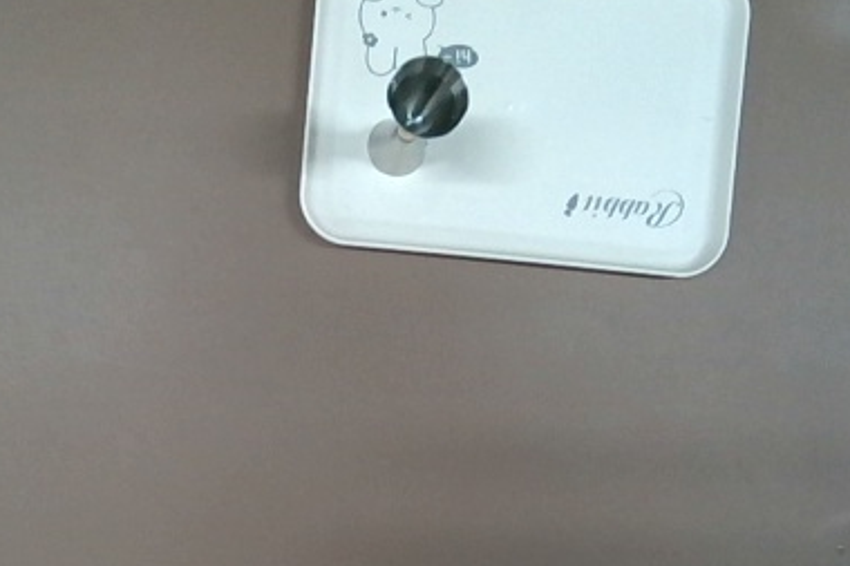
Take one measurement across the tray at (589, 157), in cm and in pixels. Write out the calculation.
True size ≈ 30.6 cm
Edges: (312, 79), (735, 121)
Size in pixels = √((735 − 312)² + (121 − 79)²) = 425 px
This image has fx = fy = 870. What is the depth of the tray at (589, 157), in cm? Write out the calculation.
Distance = focal length × true size ÷ size in pixels = 870 × 30.6 ÷ 425 = 62.6 cm
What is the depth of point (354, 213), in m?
0.61
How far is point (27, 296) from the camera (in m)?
0.60
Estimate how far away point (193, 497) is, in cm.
61.3
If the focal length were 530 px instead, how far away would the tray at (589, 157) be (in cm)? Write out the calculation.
Distance = focal length × true size ÷ size in pixels = 530 × 30.6 ÷ 425 = 38.2 cm
